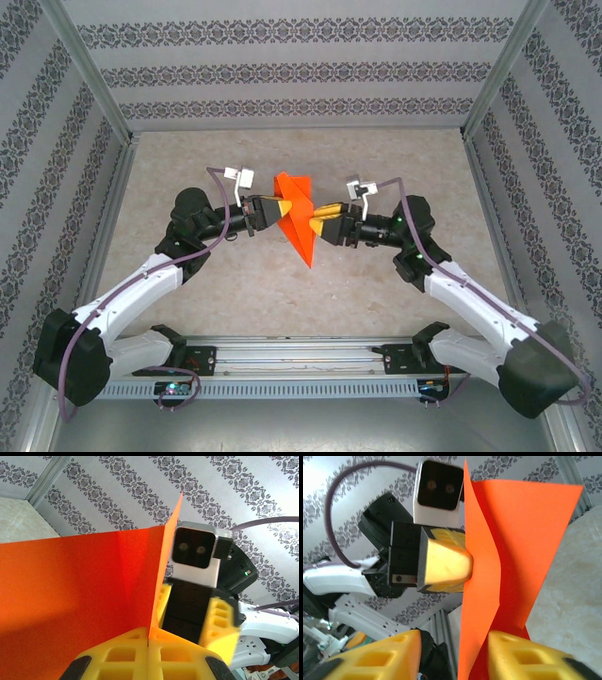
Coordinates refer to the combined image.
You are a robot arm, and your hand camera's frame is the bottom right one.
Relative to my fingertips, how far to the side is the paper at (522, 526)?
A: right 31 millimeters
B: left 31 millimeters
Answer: A
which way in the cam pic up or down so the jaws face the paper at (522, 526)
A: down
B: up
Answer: B
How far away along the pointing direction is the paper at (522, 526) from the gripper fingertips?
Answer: 15 millimeters.
